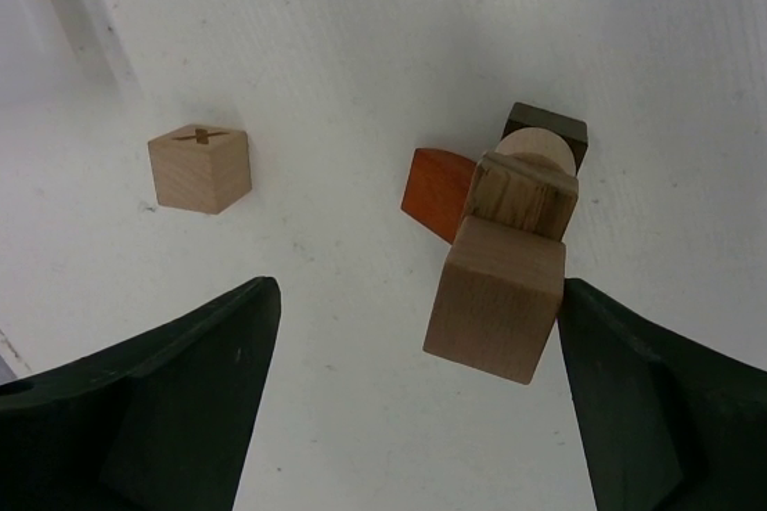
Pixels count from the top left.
[request] If x runs from the photo's left edge rightward, is the small orange block @ (440, 175)'s x minus the tan cube @ (198, 161)'s x positive?
[reply] yes
[request] Which image direction, left or right, takes a centred tool away from the tan cube @ (198, 161)?
[reply] right
